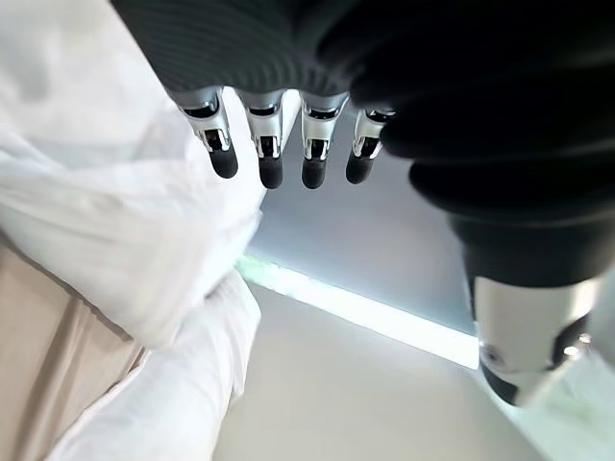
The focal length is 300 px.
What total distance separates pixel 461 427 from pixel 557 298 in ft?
4.19

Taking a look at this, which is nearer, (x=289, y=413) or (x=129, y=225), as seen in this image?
(x=129, y=225)

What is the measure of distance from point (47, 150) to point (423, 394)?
125.9cm

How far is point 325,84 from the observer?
8.3 cm

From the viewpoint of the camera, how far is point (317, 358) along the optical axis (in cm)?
111.7

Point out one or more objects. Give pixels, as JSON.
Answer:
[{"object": "duvet", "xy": [107, 240]}]

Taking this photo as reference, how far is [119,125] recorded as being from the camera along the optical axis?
10.93 inches

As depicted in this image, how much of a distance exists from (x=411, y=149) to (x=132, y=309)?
1.267ft

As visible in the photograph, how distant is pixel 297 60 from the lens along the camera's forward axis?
0.07m

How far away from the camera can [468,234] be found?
0.210ft

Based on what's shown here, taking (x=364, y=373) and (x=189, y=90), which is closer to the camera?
(x=189, y=90)

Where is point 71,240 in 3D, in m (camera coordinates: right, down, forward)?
(-0.205, -0.005, 0.256)

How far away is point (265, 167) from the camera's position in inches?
6.81

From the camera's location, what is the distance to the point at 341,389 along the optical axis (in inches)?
41.32

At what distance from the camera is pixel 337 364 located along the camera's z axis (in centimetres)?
112.4

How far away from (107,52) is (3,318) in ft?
0.80

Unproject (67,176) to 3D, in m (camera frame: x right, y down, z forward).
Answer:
(-0.194, -0.056, 0.238)

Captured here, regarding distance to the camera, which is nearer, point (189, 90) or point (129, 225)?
point (189, 90)
